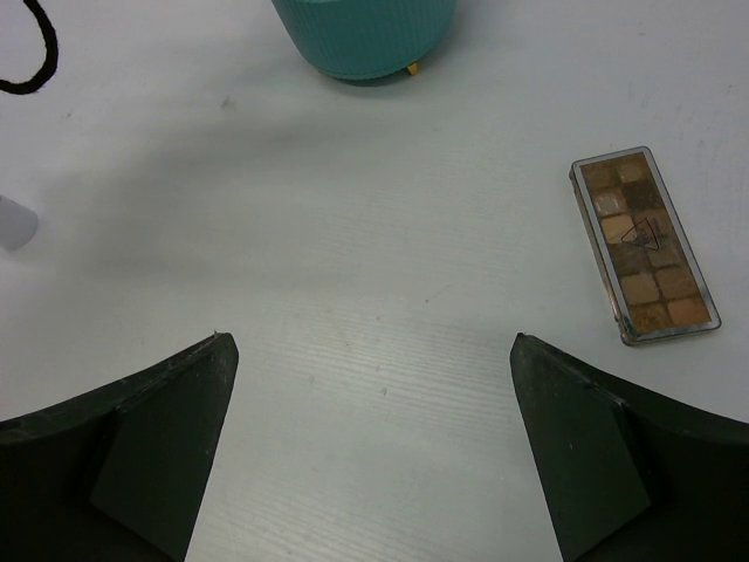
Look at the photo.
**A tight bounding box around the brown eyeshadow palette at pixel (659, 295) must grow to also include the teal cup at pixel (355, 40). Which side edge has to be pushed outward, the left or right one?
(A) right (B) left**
(B)

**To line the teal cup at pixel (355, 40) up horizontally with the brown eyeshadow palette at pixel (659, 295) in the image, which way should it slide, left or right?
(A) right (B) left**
(A)

